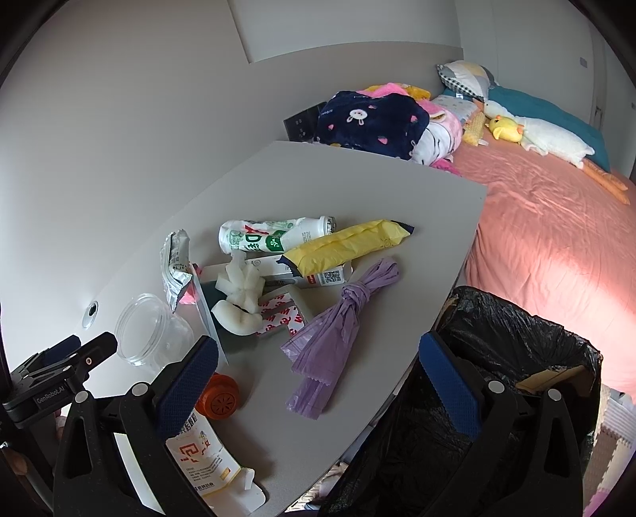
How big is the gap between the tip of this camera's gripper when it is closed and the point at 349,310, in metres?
0.071

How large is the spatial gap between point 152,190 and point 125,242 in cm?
11.9

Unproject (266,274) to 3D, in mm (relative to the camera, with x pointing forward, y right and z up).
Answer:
(241, -53, -7)

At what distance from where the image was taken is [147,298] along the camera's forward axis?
0.212m

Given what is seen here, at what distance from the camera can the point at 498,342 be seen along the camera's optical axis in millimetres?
300

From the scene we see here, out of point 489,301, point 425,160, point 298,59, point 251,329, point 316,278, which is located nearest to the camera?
point 251,329

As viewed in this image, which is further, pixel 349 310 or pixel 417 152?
pixel 417 152

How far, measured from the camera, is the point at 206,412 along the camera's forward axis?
160 mm

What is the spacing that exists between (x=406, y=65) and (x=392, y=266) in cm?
118.4

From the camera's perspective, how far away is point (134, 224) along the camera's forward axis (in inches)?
14.86

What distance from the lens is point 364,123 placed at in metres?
0.489

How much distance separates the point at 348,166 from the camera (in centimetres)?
38.9

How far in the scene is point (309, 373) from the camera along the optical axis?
15.5 cm

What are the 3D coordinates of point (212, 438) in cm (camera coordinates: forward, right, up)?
(15.8, -9.2, -14.8)

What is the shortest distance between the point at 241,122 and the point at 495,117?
1318mm

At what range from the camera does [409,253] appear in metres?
0.253

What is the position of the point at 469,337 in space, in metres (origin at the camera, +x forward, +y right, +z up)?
(0.325, 0.241, -0.112)

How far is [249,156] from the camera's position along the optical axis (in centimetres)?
52.0

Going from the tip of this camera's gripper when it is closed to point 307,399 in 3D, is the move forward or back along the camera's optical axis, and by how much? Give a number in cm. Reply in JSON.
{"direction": "forward", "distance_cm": 3.5}

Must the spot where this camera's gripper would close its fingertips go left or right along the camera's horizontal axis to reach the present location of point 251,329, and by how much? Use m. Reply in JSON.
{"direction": "left", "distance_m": 0.055}

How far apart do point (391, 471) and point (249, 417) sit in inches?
7.36

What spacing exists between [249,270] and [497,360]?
429 millimetres

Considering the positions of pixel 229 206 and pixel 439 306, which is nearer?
pixel 439 306

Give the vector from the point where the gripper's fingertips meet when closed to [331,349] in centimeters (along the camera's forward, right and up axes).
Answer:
(4.3, 0.8, -2.4)

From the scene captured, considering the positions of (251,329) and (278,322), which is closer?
(251,329)

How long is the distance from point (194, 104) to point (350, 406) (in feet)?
1.791

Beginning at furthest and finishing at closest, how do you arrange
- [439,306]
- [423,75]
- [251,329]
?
1. [423,75]
2. [439,306]
3. [251,329]
